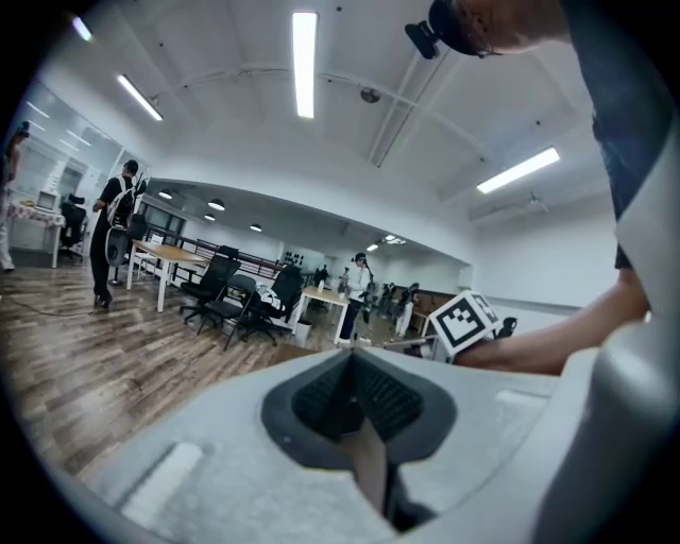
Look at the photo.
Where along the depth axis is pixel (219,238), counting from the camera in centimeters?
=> 413 cm.
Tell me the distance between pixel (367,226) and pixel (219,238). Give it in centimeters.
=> 444 cm.
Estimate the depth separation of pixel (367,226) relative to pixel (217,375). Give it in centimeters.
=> 188 cm.
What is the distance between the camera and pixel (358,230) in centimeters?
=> 480 cm.
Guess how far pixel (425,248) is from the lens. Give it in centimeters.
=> 312 cm.
